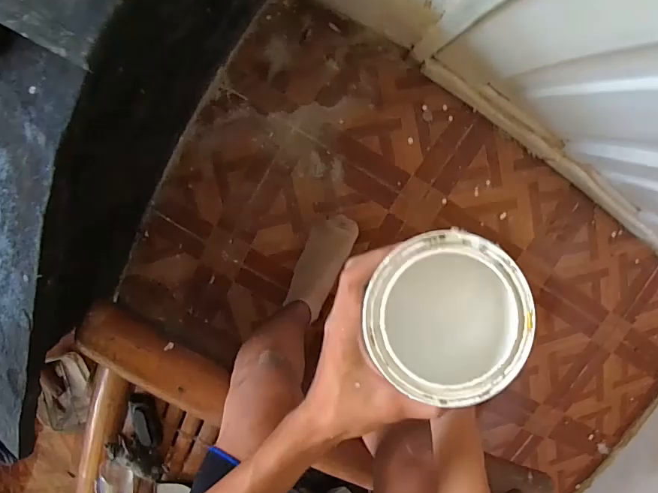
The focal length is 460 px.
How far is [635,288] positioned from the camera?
3.090 feet

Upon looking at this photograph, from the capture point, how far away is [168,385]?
61.8 centimetres

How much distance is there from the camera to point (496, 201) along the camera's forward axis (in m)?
0.921

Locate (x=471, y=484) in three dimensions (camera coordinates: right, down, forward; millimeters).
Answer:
(133, 239, 403)

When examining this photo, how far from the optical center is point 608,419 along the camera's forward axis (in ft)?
3.417

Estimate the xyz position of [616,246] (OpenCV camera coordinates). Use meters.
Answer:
(0.657, -0.010, 0.921)

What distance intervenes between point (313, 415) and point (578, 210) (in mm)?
824

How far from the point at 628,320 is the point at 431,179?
2.041 ft

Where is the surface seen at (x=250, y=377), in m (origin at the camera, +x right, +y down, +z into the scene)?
(-0.096, 0.147, 0.519)

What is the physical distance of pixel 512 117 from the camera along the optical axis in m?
0.789

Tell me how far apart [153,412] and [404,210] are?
2.067 ft

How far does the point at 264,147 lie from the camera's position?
0.915 metres

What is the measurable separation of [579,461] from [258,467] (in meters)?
1.142

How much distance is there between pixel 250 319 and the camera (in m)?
0.973

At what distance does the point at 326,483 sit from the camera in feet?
2.610

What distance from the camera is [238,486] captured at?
0.336 m

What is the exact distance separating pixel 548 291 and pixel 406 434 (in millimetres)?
567
